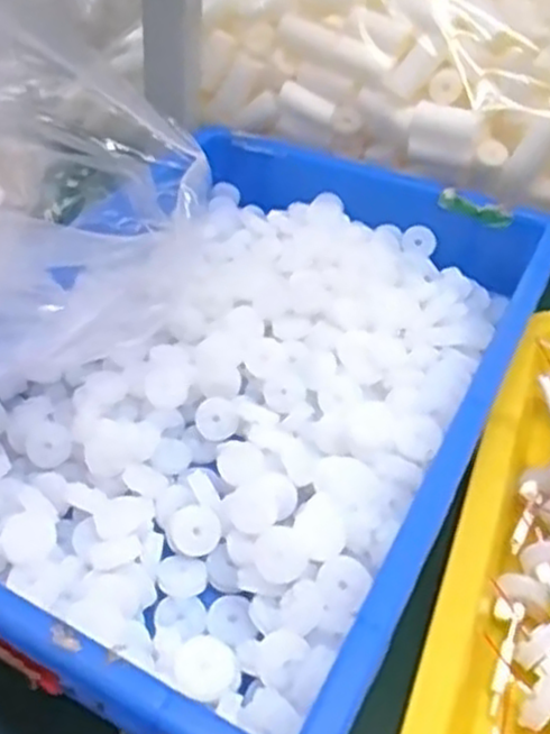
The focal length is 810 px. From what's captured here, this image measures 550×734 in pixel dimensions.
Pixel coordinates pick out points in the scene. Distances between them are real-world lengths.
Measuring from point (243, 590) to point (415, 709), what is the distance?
3.15 inches

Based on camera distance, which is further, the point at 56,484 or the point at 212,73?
the point at 212,73

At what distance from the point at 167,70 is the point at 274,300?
202 mm

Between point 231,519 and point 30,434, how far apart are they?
0.103 meters

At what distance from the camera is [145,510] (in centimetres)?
35.9

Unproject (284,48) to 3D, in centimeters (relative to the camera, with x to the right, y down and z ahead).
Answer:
(0.6, -21.3, 52.8)

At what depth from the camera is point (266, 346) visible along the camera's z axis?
16.82 inches

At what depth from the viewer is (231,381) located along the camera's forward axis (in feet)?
1.375

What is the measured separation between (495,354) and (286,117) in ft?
0.806

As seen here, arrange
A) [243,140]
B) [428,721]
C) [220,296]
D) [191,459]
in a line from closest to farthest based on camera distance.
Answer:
1. [428,721]
2. [191,459]
3. [220,296]
4. [243,140]

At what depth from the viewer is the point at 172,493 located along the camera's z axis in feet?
1.210

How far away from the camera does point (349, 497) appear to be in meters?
0.349

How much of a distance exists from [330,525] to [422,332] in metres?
0.133

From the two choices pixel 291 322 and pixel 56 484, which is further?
pixel 291 322

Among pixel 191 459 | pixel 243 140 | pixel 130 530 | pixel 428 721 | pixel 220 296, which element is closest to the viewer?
pixel 428 721

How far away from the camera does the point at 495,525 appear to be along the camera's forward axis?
1.180 feet

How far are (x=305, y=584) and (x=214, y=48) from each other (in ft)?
1.256

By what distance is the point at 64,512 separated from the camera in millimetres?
361

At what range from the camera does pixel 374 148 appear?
1.759ft

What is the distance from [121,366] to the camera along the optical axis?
41.4 centimetres

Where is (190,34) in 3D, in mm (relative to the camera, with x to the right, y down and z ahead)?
(-56, -222, 520)

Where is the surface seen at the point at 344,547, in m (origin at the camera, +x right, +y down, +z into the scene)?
(0.027, 0.071, 0.336)

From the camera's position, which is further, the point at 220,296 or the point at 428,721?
the point at 220,296
